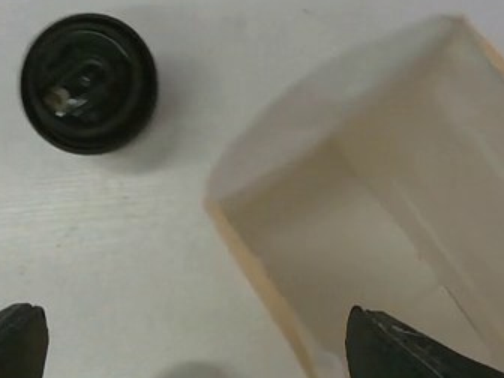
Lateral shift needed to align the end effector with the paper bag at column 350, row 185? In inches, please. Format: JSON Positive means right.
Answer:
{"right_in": 4.8}
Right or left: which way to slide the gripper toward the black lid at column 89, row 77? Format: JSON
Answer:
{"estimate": "left"}
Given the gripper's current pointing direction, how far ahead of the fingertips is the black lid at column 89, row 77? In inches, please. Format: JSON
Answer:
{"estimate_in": 8.2}
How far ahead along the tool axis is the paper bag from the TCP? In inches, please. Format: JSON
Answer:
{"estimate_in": 8.7}
